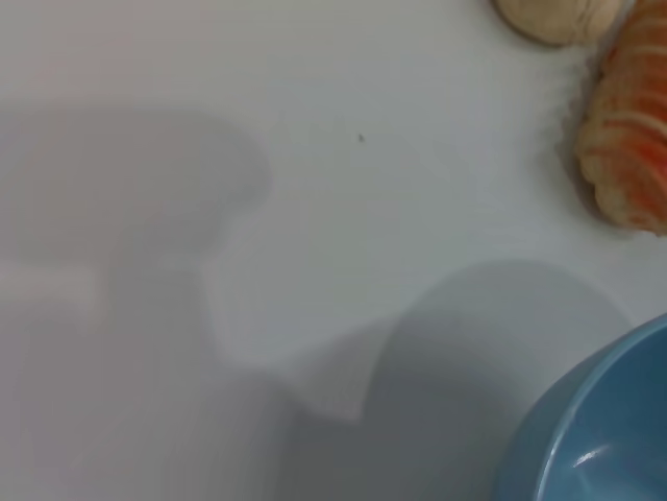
Prompt: Based on this photo, what's the distance between the bread located at x=632, y=137 and the spot at pixel x=171, y=26 in inches?
Response: 7.5 in

Prompt: Range to the bread located at x=632, y=137 in inches?
Response: 10.5 in

Prompt: What's the depth to the spot at pixel x=419, y=230 in inches?
Response: 10.0 in

Prompt: Compute the norm of the vector from the spot at pixel x=42, y=467 to the spot at pixel x=43, y=435. Use inches.
Response: 0.3 in

Prompt: Distance of the spot at pixel x=264, y=159 from the lens in inches?
Response: 9.4 in

